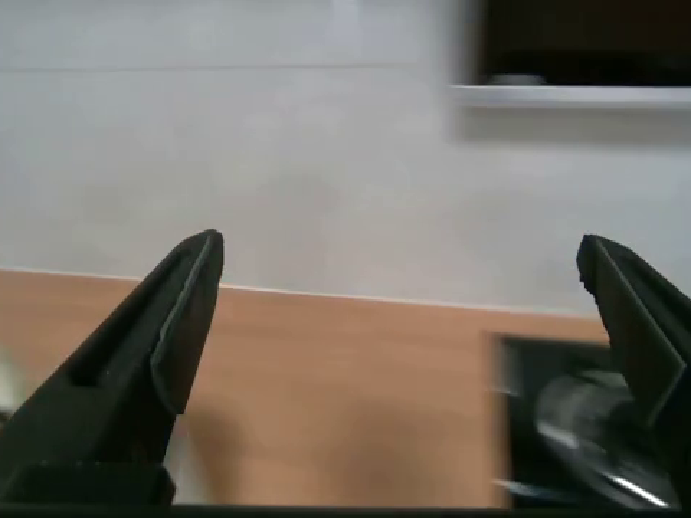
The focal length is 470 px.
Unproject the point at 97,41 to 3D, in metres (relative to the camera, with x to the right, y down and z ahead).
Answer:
(-0.364, -0.321, 0.703)

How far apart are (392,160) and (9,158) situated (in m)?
0.691

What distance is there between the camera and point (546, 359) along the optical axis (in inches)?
26.29

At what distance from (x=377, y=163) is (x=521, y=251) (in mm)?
265

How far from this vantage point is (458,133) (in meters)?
0.651

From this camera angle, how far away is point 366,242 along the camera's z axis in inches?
30.80

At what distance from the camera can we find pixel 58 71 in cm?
74.4

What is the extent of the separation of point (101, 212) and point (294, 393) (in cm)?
51.5

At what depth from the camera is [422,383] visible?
65.0 cm

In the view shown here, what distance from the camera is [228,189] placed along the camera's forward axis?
0.788m

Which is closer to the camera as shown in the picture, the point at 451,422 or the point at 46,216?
the point at 451,422

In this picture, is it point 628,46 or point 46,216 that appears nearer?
point 628,46

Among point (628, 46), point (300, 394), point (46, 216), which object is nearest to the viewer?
point (628, 46)

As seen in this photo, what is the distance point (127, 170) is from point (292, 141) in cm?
30.8

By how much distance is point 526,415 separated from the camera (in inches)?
23.19

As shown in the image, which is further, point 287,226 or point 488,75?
point 287,226

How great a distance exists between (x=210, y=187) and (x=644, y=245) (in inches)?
27.03

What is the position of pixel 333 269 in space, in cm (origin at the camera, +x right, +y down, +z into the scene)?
(-2.0, 1.9, 82.8)

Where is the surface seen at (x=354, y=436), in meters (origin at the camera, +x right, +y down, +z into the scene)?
(0.012, 0.222, 0.586)

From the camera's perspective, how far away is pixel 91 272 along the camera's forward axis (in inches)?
38.45

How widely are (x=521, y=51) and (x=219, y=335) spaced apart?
60.1 centimetres

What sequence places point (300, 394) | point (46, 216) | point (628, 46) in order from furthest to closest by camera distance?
point (46, 216)
point (300, 394)
point (628, 46)

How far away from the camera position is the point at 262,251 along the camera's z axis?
843 mm
